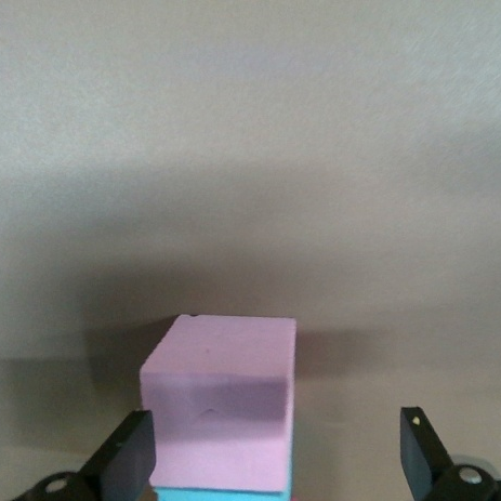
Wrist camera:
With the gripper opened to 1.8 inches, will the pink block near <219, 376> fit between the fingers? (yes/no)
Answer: no
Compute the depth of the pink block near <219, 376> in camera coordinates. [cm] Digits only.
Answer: 16.7
